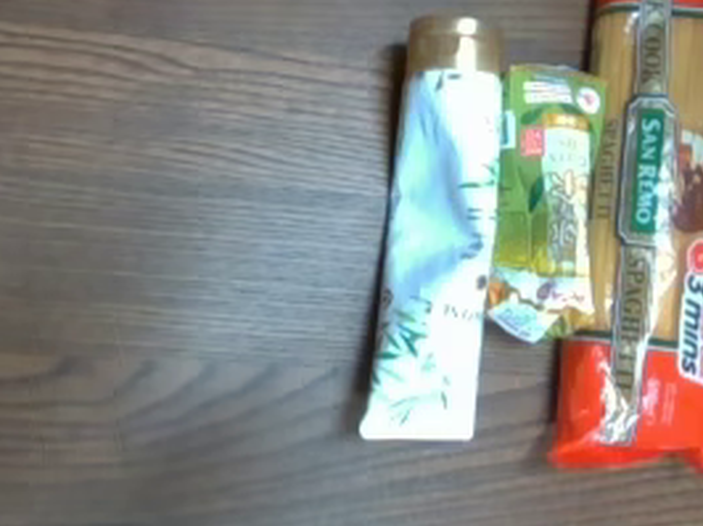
### How wide must the gripper open to fit around the green packet in cm? Roughly is fine.
The green packet is roughly 4 centimeters across.

### Longest side of the green packet — how long in cm? Roughly is fine.
At full length, the green packet measures close to 14 centimeters.

### Guess how far the green packet is from the lens. I need it in cm. Roughly is fine.
The camera sees the green packet at a depth of 43 centimeters.

